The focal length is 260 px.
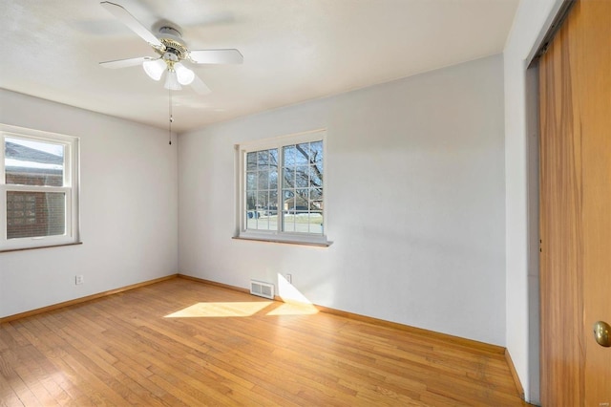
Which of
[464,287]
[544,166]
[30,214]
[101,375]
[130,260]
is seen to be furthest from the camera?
[130,260]

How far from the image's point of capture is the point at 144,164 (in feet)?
13.4

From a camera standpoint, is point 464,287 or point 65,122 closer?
point 464,287

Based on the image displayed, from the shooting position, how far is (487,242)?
2.23m

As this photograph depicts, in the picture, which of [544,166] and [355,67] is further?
[355,67]

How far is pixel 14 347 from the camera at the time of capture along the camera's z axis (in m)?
2.30

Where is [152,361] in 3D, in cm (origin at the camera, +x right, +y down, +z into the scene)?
(-125, 129, 210)

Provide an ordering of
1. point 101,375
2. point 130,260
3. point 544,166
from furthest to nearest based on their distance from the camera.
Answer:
point 130,260 → point 101,375 → point 544,166

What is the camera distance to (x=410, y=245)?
257 cm

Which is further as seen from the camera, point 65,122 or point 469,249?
point 65,122

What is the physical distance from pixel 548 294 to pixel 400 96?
2.02 metres

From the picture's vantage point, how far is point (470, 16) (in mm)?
1760

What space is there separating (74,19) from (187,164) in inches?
111

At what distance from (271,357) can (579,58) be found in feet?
8.51

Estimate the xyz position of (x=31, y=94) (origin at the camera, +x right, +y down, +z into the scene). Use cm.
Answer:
(-309, -123, 290)

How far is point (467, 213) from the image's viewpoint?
2.30 meters

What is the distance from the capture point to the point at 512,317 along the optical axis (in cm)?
197

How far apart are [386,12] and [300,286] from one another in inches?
112

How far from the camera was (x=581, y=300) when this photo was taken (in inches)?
41.1

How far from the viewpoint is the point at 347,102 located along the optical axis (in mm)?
2924

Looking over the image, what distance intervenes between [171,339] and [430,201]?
2808 millimetres

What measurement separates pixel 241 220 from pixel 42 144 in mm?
2585

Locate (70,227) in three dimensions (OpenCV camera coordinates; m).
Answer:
(-3.09, 0.32, 3.37)
